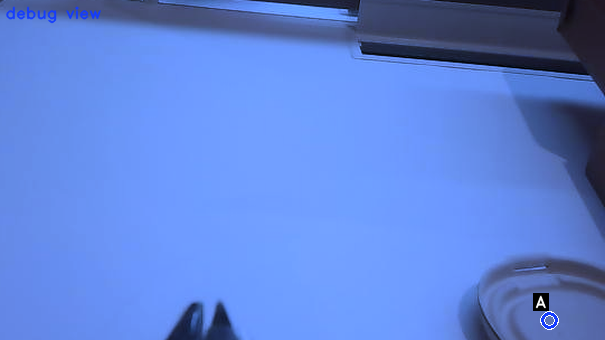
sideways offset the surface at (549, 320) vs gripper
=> 17.4cm to the right.
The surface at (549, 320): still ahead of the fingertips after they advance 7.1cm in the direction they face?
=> Yes.
